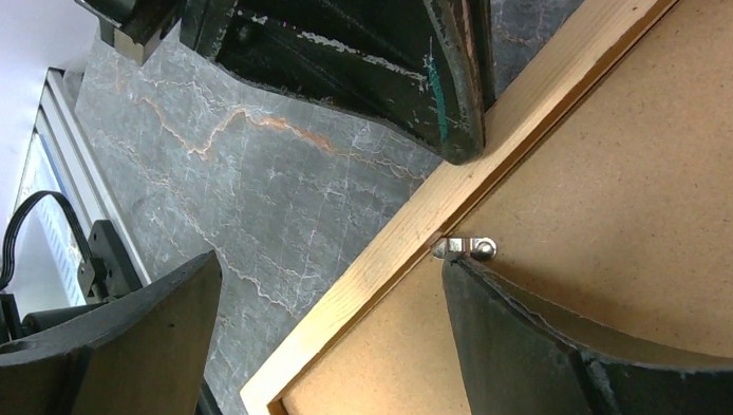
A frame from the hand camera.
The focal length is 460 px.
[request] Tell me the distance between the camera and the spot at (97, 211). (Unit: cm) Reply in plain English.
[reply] About 36.5 centimetres.
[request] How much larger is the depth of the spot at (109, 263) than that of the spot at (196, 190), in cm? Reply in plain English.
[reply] 5.5 centimetres.
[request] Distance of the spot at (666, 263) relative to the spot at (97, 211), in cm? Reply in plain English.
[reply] 38.8 centimetres or so.
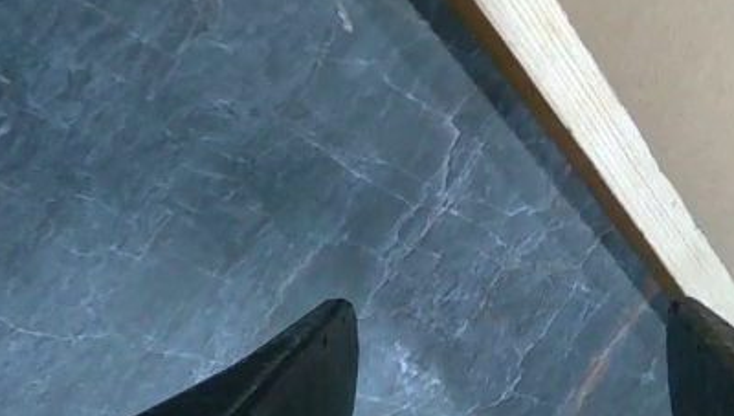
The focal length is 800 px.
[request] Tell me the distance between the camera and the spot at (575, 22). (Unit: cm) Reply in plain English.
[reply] About 18.8 centimetres.
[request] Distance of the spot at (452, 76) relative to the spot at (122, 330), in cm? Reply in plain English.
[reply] 9.2 centimetres or so.
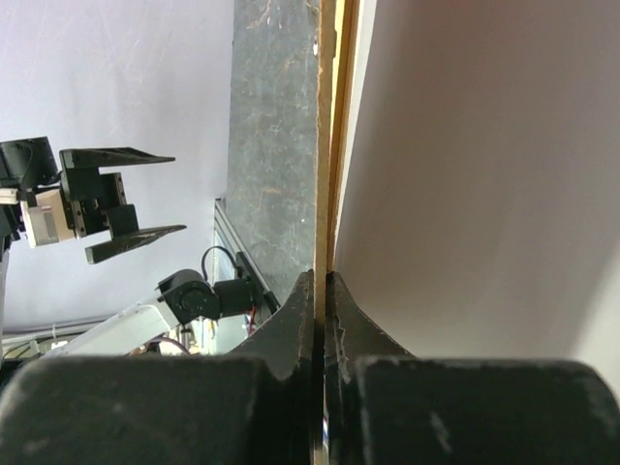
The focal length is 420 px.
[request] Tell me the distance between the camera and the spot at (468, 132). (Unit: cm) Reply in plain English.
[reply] About 27.4 centimetres.
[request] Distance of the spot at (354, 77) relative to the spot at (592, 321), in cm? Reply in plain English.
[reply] 27.9 centimetres or so.
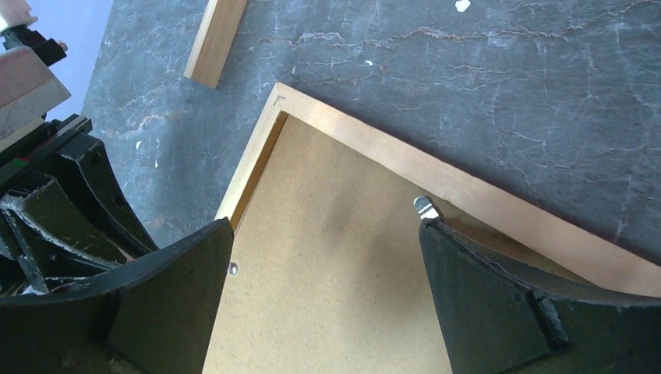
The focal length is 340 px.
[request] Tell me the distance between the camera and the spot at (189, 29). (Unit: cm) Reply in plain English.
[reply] About 31.7 centimetres.
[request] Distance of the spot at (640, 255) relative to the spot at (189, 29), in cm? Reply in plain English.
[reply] 35.9 centimetres or so.
